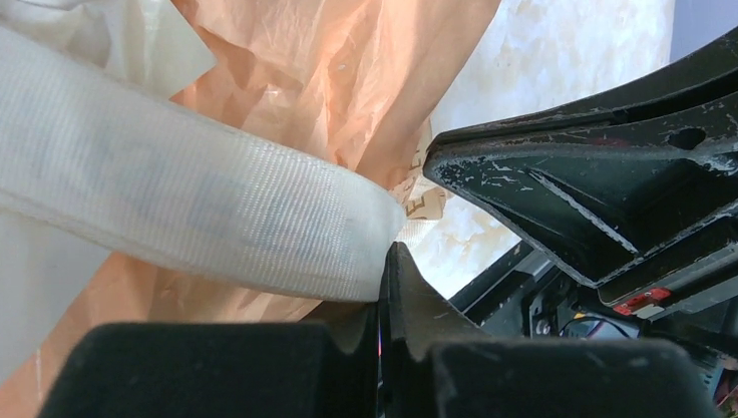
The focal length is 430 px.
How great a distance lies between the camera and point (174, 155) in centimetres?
11.0

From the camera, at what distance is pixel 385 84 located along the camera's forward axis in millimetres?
169

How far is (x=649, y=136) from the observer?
0.126m

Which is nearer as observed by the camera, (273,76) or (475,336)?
(475,336)

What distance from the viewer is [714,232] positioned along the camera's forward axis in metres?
0.129

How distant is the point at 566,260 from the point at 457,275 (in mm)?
144

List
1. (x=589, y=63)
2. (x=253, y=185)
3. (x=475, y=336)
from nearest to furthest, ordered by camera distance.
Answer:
(x=475, y=336)
(x=253, y=185)
(x=589, y=63)

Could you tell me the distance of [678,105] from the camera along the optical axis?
132mm

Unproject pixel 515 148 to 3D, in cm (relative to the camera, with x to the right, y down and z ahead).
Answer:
(4.9, -2.0, 14.2)

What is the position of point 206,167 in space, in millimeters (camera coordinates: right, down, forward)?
(-41, -10, 109)

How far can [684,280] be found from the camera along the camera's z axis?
0.141 meters

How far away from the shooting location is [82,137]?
0.355 feet

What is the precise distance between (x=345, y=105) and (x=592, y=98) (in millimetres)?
88

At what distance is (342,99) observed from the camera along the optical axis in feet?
0.533

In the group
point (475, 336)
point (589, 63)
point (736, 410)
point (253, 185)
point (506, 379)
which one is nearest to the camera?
point (506, 379)

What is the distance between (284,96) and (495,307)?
0.261 metres

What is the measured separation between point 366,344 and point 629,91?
128 millimetres

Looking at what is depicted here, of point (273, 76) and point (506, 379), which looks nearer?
point (506, 379)

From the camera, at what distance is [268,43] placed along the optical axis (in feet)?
0.494

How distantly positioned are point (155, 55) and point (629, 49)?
43.9cm

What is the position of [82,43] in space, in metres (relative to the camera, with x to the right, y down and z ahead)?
(-0.087, -0.050, 0.133)

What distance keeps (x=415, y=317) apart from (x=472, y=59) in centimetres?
21.9

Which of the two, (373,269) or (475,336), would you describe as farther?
(373,269)
